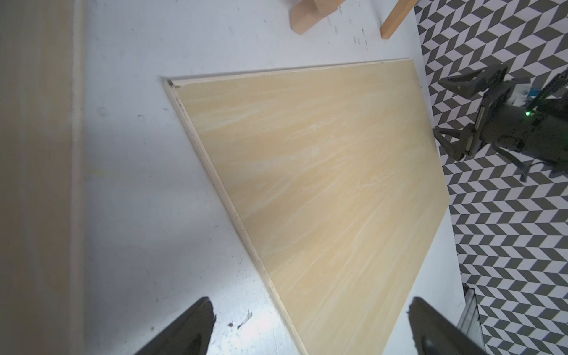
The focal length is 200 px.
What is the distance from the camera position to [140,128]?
11.5 centimetres

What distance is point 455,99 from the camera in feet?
1.61

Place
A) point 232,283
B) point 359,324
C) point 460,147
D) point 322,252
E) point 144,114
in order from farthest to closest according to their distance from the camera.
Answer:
1. point 460,147
2. point 359,324
3. point 322,252
4. point 232,283
5. point 144,114

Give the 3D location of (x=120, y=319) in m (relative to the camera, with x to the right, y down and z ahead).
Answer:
(-0.089, 0.063, 0.100)

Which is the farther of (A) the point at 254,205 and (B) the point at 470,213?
(B) the point at 470,213

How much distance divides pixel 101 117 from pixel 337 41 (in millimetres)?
268

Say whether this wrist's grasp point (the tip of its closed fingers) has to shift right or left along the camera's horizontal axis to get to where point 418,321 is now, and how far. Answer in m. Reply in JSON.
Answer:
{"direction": "right", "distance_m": 0.049}

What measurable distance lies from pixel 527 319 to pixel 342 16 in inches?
29.53

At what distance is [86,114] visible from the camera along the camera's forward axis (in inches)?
3.99

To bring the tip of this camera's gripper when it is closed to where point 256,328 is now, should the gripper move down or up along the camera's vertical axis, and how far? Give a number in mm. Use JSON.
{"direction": "down", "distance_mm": 48}

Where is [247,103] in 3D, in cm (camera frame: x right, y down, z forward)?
(-3.9, -6.3, 16.3)

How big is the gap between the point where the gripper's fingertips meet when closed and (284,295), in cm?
7.7

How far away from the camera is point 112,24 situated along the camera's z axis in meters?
0.11

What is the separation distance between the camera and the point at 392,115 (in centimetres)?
33.8

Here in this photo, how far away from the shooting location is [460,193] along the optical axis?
51.0cm

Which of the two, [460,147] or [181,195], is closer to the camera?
[181,195]

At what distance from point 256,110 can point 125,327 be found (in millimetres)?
153

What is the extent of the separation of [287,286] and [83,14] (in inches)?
8.03

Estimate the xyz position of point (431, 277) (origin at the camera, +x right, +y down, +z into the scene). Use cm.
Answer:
(25.6, 16.1, 37.3)

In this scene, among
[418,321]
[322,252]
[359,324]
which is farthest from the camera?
[359,324]

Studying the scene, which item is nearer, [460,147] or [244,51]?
[244,51]

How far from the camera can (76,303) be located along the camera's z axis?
0.09 meters

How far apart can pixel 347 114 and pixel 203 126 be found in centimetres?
18.2

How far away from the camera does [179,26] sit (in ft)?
0.44

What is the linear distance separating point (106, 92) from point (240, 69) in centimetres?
9.0

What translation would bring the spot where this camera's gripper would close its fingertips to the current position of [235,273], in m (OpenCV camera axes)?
(-0.042, 0.008, 0.045)

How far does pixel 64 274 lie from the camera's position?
0.09 m
